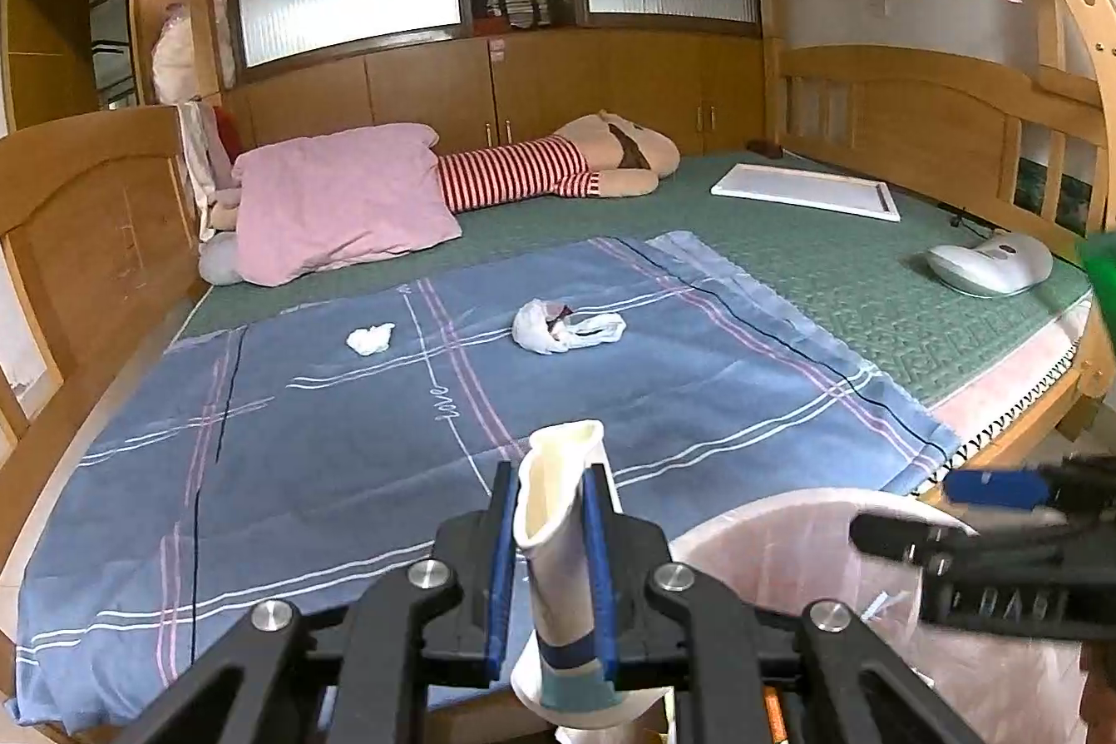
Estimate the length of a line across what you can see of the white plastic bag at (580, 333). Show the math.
Actual span ≈ 12.9 cm
Endpoints: (512, 321), (618, 341)
Apparent span = √((618 - 512)² + (341 - 321)²) = 108 px
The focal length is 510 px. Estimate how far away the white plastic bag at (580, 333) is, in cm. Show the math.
Distance = focal length × actual span / apparent span = 510 × 12.9 / 108 = 60.9 cm
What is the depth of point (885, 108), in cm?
118.7
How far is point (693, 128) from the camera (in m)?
1.691
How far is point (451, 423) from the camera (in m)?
0.517
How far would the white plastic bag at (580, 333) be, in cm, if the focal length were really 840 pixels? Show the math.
Distance = focal length × actual span / apparent span = 840 × 12.9 / 108 = 100.3 cm
